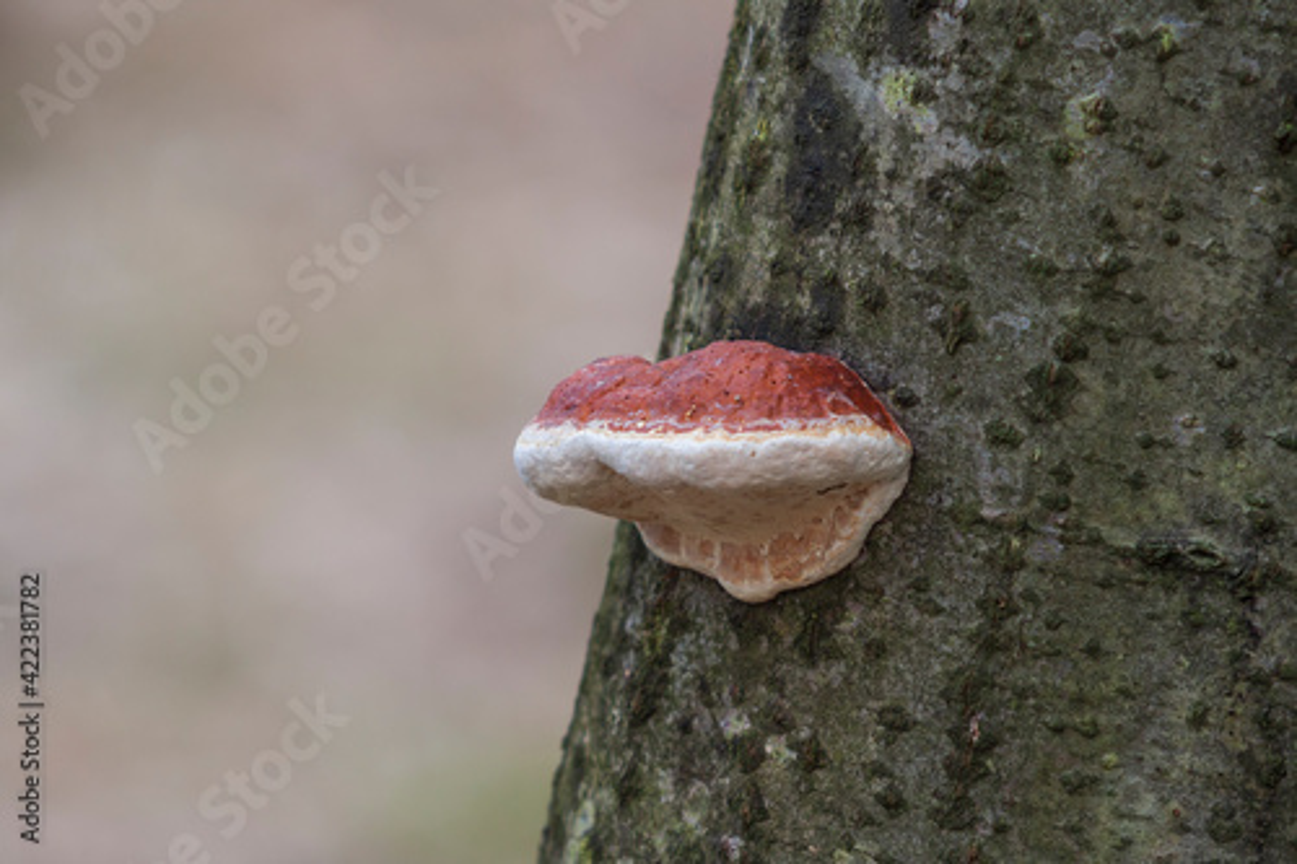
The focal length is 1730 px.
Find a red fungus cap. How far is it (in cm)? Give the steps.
Location: (727, 457)
Edges: (525, 432), (904, 483)
Size in the image = √((904 - 525)² + (483 - 432)²) = 382 px
Real size ≈ 9.5 cm
Distance from the camera = focal length × real size / size in the image = 1730 × 9.5 / 382 = 43.0 cm
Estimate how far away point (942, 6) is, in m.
0.437
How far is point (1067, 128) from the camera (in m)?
0.431
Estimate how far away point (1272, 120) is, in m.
0.423
